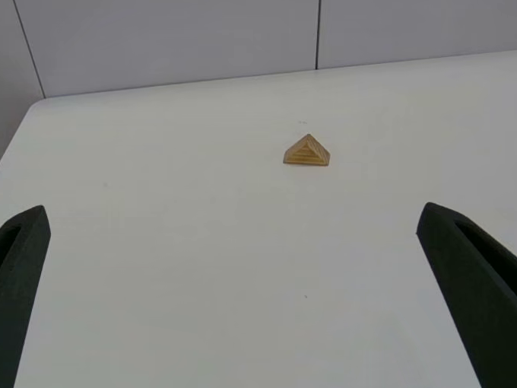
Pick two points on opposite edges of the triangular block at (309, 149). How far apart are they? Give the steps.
Actual span: about 3.9 cm
Endpoints: (289, 148), (326, 150)
Span in pixels = sqrt((326 - 289)^2 + (150 - 148)^2) = 37 px
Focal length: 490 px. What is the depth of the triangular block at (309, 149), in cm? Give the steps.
Distance from the camera = focal length * actual span / span in pixels = 490 * 3.9 / 37 = 51.6 cm
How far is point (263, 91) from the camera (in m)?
0.670
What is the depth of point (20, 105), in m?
0.734
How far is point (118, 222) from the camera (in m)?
0.478
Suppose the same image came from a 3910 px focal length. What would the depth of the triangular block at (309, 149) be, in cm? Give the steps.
Distance from the camera = focal length * actual span / span in pixels = 3910 * 3.9 / 37 = 412.1 cm
